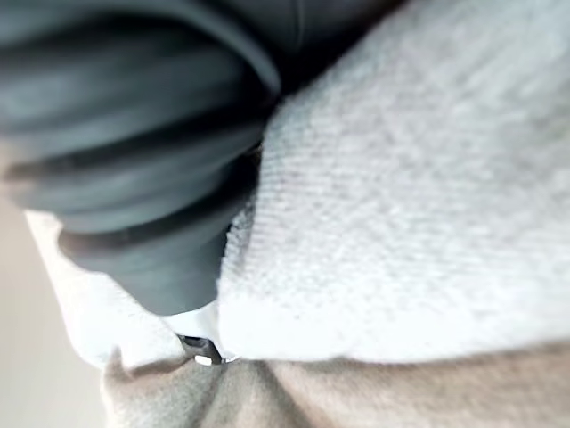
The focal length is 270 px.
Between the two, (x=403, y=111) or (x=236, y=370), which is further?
(x=236, y=370)

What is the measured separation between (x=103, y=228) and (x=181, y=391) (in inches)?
2.93

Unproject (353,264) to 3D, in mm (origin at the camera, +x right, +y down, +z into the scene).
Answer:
(17, 9, 60)

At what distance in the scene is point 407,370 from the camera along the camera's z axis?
63mm

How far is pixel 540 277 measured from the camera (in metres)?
0.045

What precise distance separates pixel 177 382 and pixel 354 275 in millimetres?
81

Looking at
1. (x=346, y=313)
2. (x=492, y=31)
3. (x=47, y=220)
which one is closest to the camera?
(x=492, y=31)

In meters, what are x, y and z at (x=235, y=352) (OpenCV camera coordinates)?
(-0.014, 0.041, 0.086)

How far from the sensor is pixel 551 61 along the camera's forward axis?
4.0 centimetres

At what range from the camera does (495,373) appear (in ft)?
0.166

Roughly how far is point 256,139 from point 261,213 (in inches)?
0.72

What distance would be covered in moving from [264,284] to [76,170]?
47mm

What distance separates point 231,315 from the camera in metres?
0.078

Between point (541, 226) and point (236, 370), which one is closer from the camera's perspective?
point (541, 226)

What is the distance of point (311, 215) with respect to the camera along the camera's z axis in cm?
6.2

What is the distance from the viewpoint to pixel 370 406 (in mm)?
65

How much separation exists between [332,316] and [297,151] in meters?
0.040

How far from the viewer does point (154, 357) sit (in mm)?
105

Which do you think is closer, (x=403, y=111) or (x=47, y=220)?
(x=403, y=111)

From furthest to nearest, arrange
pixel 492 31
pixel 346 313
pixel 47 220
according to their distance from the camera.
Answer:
pixel 47 220 > pixel 346 313 > pixel 492 31

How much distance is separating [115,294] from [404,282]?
0.097 metres

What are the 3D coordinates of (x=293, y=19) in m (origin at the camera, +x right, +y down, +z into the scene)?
(0.003, -0.037, 0.049)

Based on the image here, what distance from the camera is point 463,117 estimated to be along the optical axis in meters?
0.047
